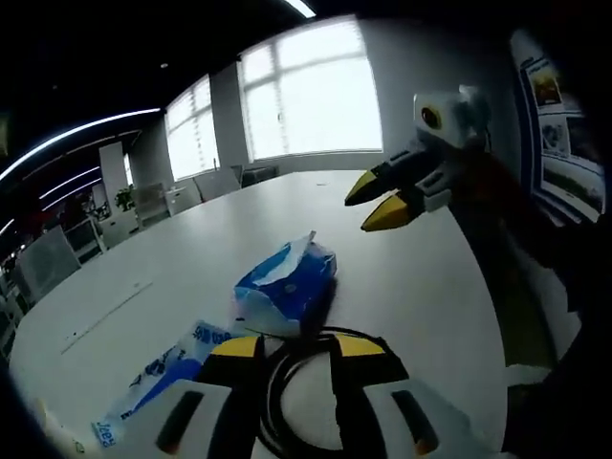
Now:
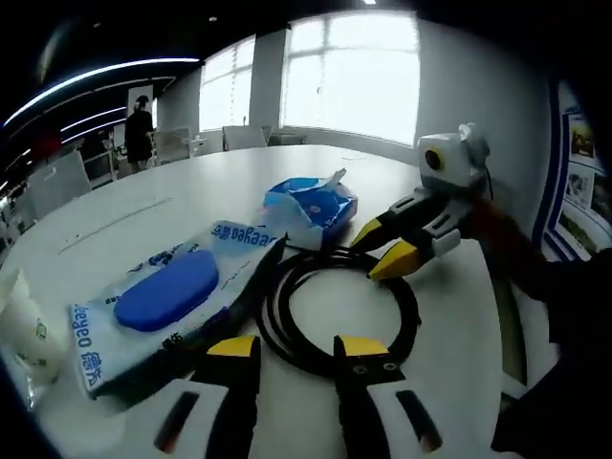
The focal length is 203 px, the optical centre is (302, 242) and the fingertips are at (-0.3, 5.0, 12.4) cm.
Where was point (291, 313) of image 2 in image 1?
[282, 410]
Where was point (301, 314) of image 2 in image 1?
[292, 408]
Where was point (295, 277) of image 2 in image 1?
[285, 370]
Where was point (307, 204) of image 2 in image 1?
[281, 285]
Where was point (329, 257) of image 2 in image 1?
[315, 341]
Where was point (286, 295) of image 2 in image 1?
[278, 392]
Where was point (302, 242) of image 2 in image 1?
[283, 331]
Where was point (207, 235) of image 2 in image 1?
[190, 338]
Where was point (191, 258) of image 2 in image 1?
[182, 367]
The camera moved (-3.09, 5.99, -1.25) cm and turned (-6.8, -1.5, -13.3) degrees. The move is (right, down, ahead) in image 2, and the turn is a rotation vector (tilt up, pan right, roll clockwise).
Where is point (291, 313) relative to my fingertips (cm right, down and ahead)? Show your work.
Same point in image 1: (282, 410)
Lens distortion: too large to triangulate
Estimated depth ≈ 15.1 cm
Right of the camera ≈ -0.9 cm
Down from the camera ≈ 5.5 cm
From the fingertips = (right, down, depth) − fingertips = (-0.9, 5.5, 15.1) − (-0.3, 5.0, 12.4) = (-0.6, 0.5, 2.7) cm
Would the fingertips close on that exact spot? no
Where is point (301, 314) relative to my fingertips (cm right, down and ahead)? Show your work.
Same point in image 1: (292, 408)
Lens distortion: too large to triangulate
Estimated depth ≈ 15.1 cm
Right of the camera ≈ 0.0 cm
Down from the camera ≈ 5.6 cm
From the fingertips = (right, down, depth) − fingertips = (0.0, 5.6, 15.1) − (-0.3, 5.0, 12.4) = (0.3, 0.6, 2.7) cm
Would the fingertips close on that exact spot? no
